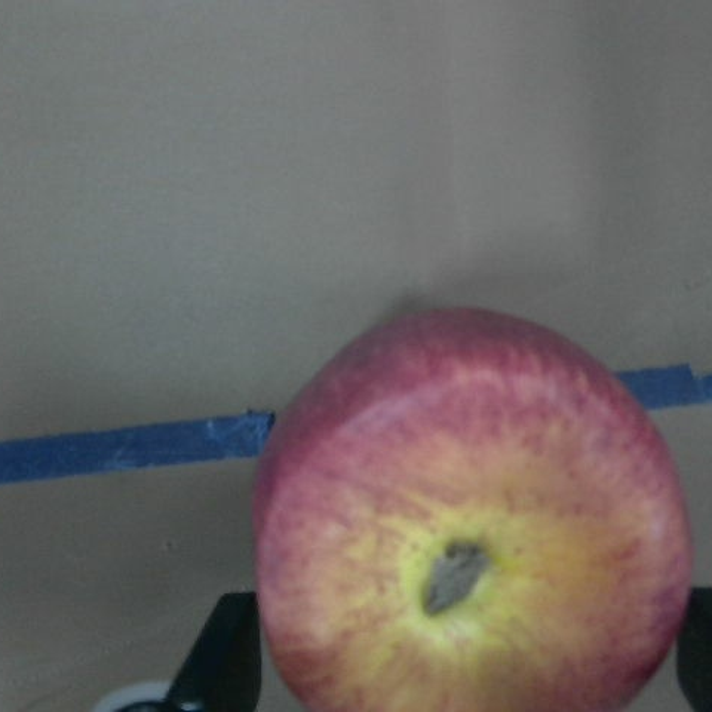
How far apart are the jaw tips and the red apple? about 6.2 cm
